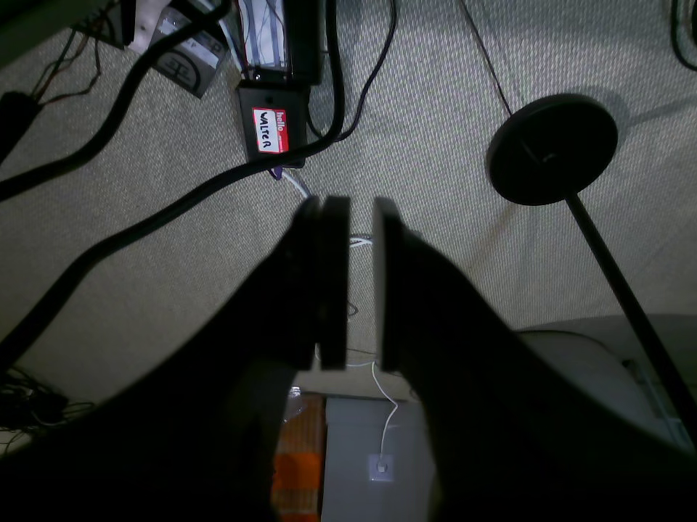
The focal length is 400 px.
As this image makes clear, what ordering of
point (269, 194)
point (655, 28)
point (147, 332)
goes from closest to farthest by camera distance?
point (655, 28) → point (269, 194) → point (147, 332)

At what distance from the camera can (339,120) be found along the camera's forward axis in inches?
26.80

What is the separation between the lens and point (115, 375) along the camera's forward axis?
1.351 meters

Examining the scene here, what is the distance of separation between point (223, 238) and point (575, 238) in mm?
783

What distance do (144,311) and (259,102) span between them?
2.446ft

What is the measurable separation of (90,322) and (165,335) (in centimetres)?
20.7

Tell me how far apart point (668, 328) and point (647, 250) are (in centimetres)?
36.7

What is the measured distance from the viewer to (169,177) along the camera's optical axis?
79.5 centimetres

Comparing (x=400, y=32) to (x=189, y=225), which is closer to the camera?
(x=400, y=32)

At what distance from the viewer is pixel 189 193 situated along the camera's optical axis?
2.544 ft

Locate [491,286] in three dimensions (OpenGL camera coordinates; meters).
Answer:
(0.360, -0.065, -0.998)

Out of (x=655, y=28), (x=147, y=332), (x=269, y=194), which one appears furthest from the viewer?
(x=147, y=332)

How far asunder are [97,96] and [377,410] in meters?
1.316

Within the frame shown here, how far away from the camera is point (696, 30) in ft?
1.861

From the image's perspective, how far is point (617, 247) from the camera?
2.883 feet

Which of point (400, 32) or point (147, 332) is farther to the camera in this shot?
point (147, 332)

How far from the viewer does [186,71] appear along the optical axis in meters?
0.619

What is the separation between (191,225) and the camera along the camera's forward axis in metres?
0.866

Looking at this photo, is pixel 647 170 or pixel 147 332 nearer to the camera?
pixel 647 170

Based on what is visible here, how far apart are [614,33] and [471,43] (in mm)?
209

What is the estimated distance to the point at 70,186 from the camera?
0.815 metres

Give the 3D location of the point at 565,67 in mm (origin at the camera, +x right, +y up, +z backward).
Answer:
(338, 303, -613)

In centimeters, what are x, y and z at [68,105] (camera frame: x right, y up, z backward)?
(-48.6, 27.0, -69.5)
